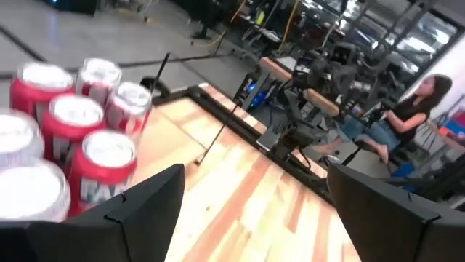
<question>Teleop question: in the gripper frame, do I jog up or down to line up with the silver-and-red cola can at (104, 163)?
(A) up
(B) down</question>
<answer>(B) down</answer>
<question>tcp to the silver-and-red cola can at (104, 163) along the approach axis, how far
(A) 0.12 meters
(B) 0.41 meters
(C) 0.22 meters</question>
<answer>(A) 0.12 meters</answer>
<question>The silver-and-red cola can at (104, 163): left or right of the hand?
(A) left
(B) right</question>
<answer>(A) left</answer>
